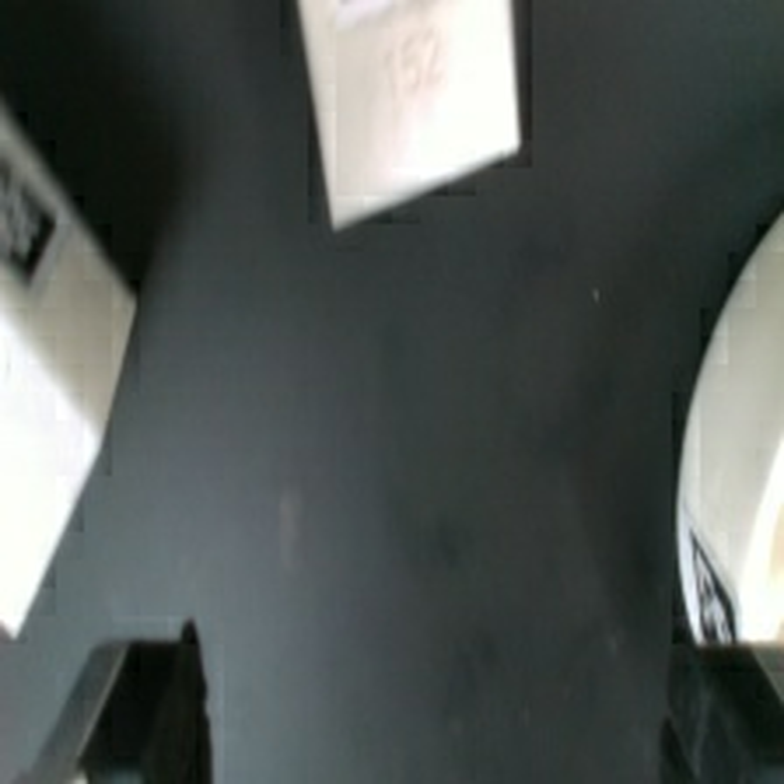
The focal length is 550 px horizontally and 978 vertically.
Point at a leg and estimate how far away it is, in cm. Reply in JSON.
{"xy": [414, 99], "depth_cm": 10.0}
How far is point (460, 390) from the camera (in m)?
0.15
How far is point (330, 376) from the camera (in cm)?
14.6
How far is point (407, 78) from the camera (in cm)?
9.9
